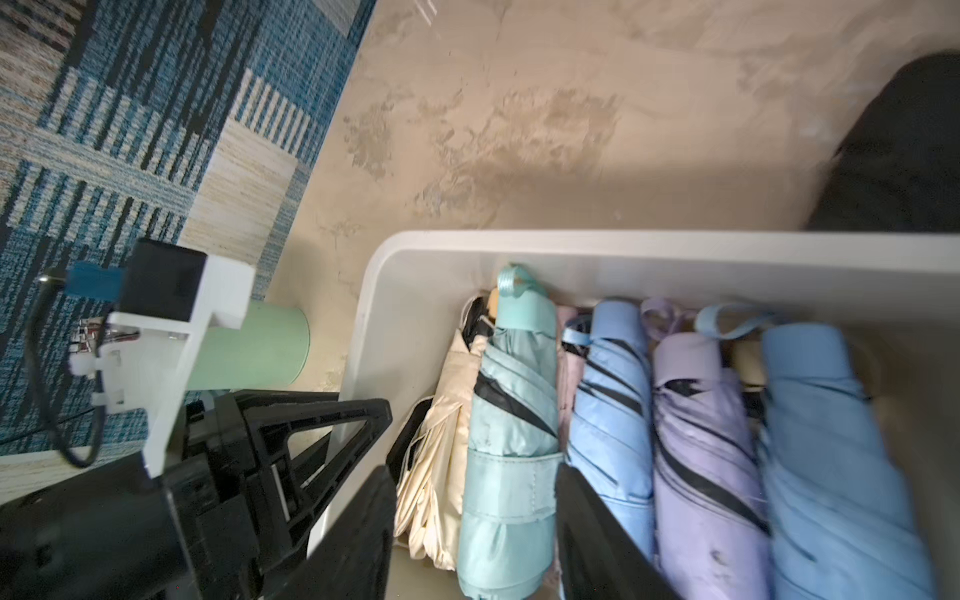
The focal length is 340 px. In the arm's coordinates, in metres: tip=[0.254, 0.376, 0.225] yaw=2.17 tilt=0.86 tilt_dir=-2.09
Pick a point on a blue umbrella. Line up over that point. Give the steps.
Blue umbrella: at (613, 406)
Where the gripper would land: (567, 447)
Error right in the picture ≈ 0.028 m
Error up in the picture ≈ 0.021 m
Picture right, in the arm's axes = (cos(yaw), sin(yaw)) = (cos(2.17), sin(2.17)) = (-0.564, 0.826)
Picture up, in the arm's axes = (-sin(yaw), cos(yaw)) = (-0.826, -0.564)
Move = error right × picture right + error up × picture up = 0.028 × (-0.564, 0.826) + 0.021 × (-0.826, -0.564) = (-0.033, 0.011) m
Target = tip + move = (0.254, 0.376) + (-0.033, 0.011) = (0.221, 0.387) m
Length of the move = √((-0.033)² + 0.011²) = 0.035 m
Lined up already (within 0.02 m)? 0.035 ≥ 0.02, so no
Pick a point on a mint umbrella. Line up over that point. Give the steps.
Mint umbrella: at (515, 416)
Where the gripper would land: (567, 447)
Error right in the picture ≈ -0.022 m
Error up in the picture ≈ 0.015 m
Picture right, in the arm's axes = (cos(yaw), sin(yaw)) = (cos(2.17), sin(2.17)) = (-0.564, 0.826)
Picture up, in the arm's axes = (-sin(yaw), cos(yaw)) = (-0.826, -0.564)
Move = error right × picture right + error up × picture up = -0.022 × (-0.564, 0.826) + 0.015 × (-0.826, -0.564) = (0.000, -0.027) m
Target = tip + move = (0.254, 0.376) + (0.000, -0.027) = (0.254, 0.349) m
Length of the move = √(0.000² + (-0.027)²) = 0.027 m
Lined up already (within 0.02 m)? 0.027 ≥ 0.02, so no
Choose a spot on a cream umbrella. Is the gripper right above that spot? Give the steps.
Cream umbrella: at (442, 416)
Where the gripper would land: (567, 447)
Error right in the picture ≈ -0.083 m
Error up in the picture ≈ 0.013 m
Picture right, in the arm's axes = (cos(yaw), sin(yaw)) = (cos(2.17), sin(2.17)) = (-0.564, 0.826)
Picture up, in the arm's axes = (-sin(yaw), cos(yaw)) = (-0.826, -0.564)
Move = error right × picture right + error up × picture up = -0.083 × (-0.564, 0.826) + 0.013 × (-0.826, -0.564) = (0.036, -0.076) m
Target = tip + move = (0.254, 0.376) + (0.036, -0.076) = (0.290, 0.300) m
Length of the move = √(0.036² + (-0.076)²) = 0.084 m
Lined up (within 0.02 m)? 0.084 ≥ 0.02, so no
